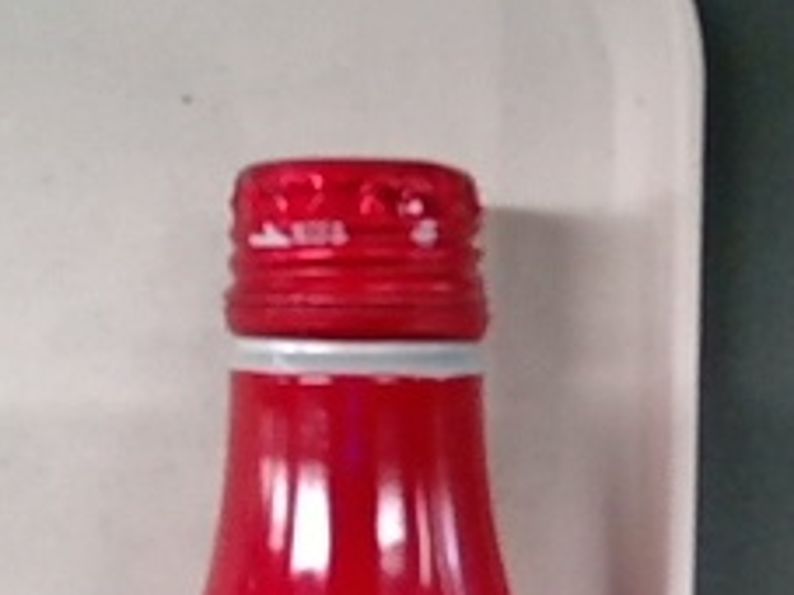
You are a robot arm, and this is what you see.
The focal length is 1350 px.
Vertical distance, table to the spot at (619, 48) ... 0 mm
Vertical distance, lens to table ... 176 mm
